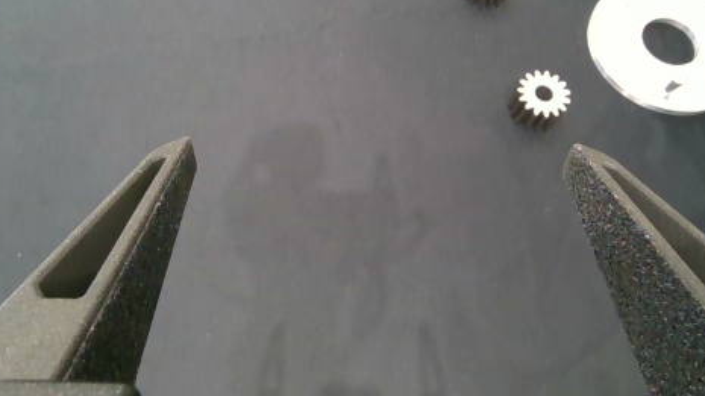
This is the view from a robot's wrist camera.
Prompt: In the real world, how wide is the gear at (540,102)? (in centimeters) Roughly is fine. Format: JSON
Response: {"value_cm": 5}

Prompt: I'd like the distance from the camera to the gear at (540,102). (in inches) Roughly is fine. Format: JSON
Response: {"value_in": 15}

